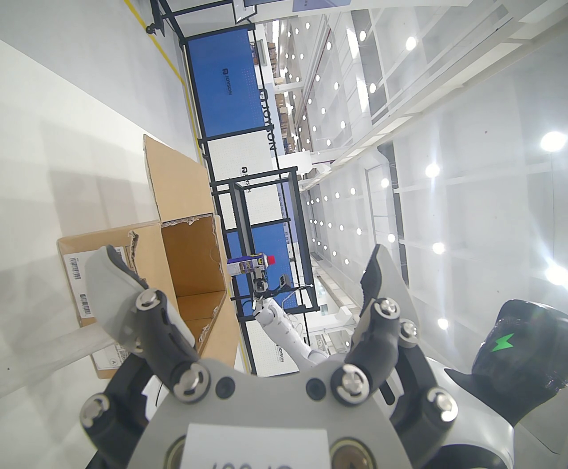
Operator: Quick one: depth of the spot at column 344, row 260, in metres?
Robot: Looks like 6.998 metres.
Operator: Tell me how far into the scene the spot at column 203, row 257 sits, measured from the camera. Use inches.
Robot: Estimated at 23.7 inches.
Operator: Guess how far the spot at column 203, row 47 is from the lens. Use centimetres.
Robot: Looks like 308.4 centimetres.
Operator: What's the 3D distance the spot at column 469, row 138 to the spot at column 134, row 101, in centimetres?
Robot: Close to 494.0 centimetres.
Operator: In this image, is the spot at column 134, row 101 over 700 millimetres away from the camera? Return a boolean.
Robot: true
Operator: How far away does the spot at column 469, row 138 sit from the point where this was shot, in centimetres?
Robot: Maybe 345.5 centimetres.
